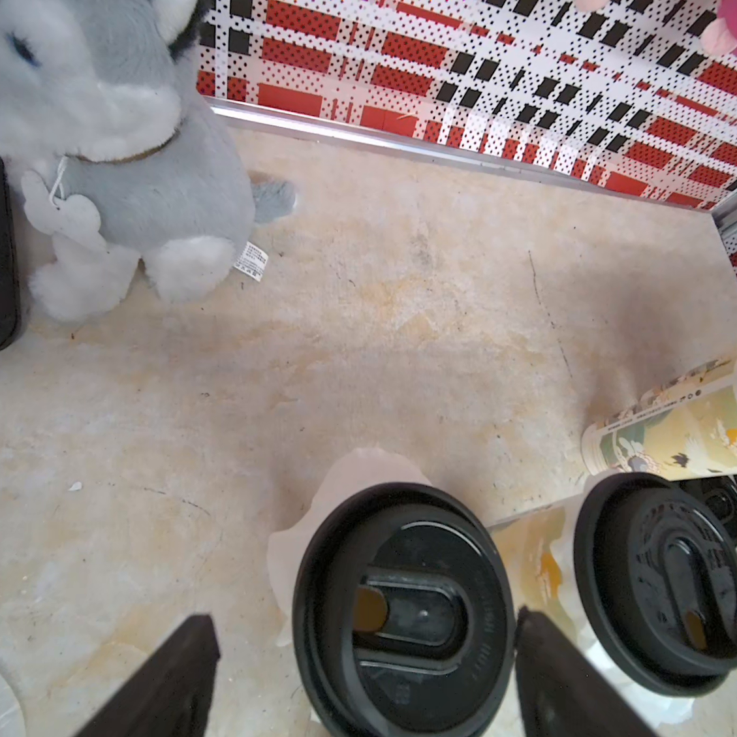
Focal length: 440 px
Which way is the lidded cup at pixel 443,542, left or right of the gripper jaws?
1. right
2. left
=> 1. right
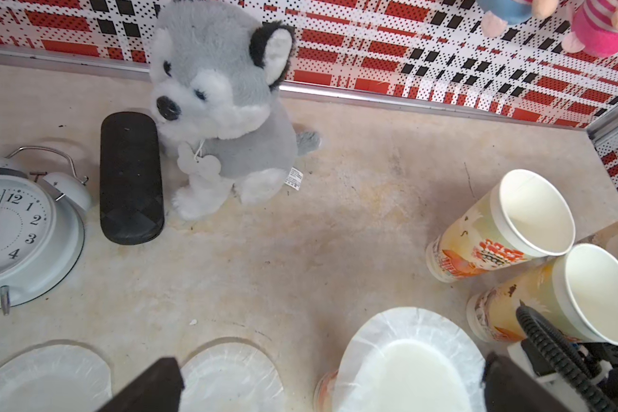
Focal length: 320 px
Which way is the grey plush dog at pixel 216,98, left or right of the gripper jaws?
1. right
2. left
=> 2. left
